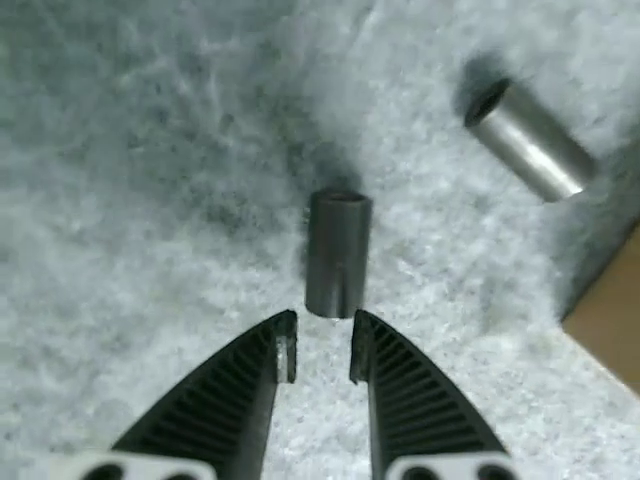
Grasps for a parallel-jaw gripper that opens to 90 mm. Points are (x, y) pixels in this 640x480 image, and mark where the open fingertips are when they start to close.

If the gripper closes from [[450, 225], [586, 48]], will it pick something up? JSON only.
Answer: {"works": true}

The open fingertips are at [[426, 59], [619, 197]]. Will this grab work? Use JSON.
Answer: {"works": true}

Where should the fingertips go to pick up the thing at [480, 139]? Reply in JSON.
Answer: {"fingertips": [[474, 197], [569, 85]]}

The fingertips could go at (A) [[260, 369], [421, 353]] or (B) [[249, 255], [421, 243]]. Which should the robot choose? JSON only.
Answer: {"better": "B", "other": "misses"}

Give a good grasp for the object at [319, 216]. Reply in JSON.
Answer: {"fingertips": [[268, 250], [403, 250]]}

